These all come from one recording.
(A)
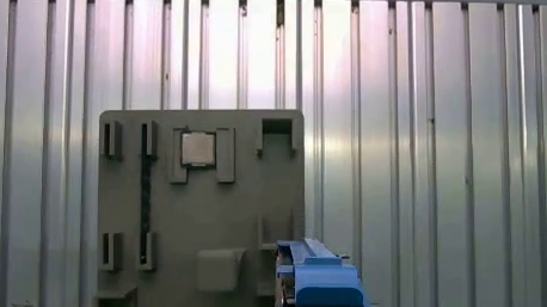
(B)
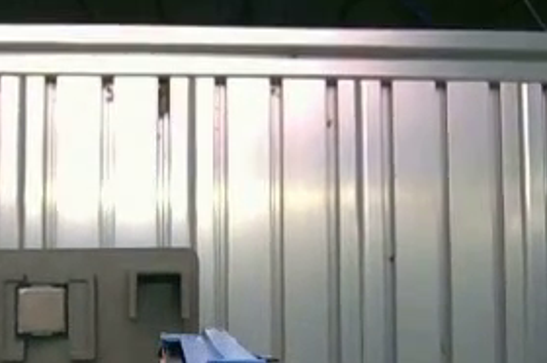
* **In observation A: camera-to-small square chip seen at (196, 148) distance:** 47.2 centimeters
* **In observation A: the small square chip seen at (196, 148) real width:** 3.3 centimeters
